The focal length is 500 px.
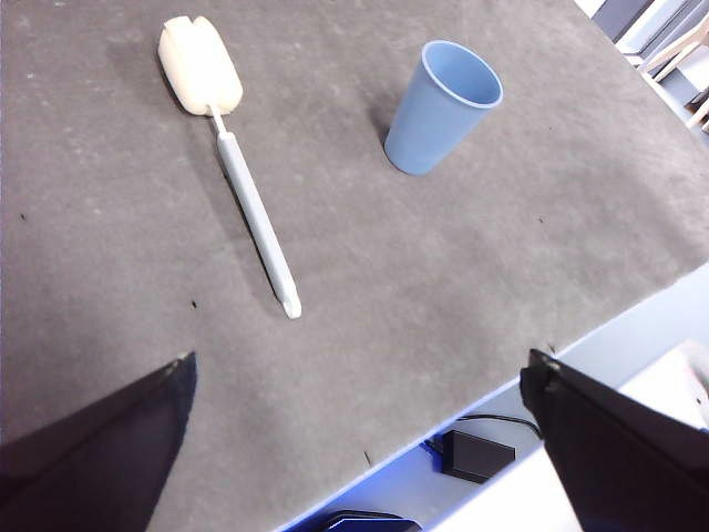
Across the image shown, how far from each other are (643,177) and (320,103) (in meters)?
0.484

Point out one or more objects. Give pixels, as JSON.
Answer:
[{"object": "cable", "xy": [504, 418]}]

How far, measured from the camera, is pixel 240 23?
1.768 feet

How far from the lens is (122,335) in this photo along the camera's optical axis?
322 millimetres

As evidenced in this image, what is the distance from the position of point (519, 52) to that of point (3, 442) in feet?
2.570

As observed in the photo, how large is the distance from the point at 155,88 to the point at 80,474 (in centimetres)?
42.8

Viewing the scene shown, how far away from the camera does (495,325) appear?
45.7cm

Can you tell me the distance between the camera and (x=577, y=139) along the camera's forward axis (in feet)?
2.299

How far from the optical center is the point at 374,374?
1.251ft

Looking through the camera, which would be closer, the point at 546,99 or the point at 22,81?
the point at 22,81

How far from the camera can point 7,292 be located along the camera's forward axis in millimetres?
308

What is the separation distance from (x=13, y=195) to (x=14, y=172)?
0.80 inches

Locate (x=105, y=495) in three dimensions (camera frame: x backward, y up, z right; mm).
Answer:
(-91, -41, -46)

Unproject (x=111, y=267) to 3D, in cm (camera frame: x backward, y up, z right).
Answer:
(-34.2, -0.1, -17.0)

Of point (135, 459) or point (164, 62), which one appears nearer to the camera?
point (135, 459)

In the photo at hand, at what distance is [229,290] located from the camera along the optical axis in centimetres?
36.8

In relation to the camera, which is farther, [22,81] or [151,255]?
[22,81]

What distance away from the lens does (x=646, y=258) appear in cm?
61.3
